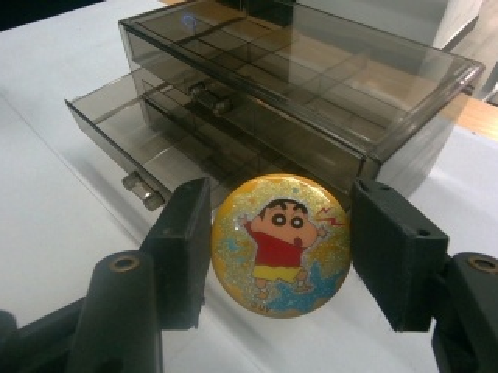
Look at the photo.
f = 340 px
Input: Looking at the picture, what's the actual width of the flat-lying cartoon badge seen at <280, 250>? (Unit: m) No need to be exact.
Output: 0.04 m.
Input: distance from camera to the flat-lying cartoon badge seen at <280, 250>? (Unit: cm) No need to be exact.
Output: 9 cm.
